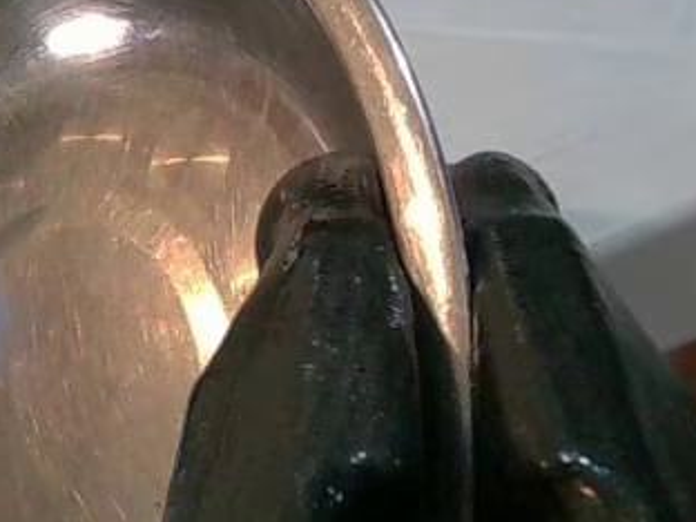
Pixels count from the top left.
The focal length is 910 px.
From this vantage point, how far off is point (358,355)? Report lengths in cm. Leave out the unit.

6.4

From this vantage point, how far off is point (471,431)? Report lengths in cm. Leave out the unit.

7.0

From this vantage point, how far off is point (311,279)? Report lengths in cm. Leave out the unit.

7.0

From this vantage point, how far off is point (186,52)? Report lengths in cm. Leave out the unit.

13.8

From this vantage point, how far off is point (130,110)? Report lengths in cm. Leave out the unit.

14.5

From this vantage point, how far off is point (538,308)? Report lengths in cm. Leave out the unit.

6.7

